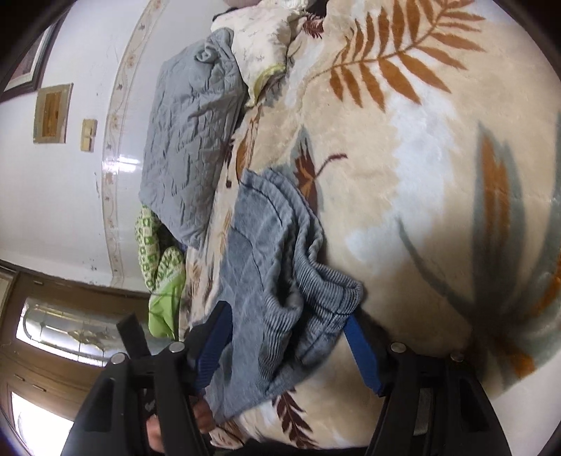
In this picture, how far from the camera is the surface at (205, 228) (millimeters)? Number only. 644
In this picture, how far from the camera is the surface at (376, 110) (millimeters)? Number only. 106
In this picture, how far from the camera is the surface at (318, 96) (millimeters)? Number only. 158
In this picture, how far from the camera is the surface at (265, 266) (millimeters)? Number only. 178
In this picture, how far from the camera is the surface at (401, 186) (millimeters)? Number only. 92
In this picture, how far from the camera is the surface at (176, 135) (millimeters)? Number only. 452
